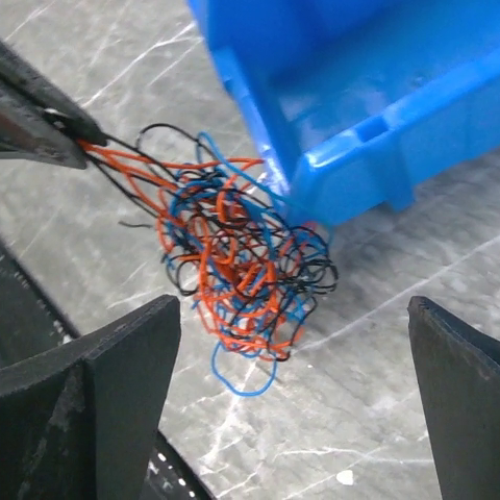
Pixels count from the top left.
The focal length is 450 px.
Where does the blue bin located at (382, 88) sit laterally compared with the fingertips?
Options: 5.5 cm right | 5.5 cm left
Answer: 5.5 cm right
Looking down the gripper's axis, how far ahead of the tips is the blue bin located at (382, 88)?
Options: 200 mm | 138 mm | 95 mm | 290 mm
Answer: 200 mm
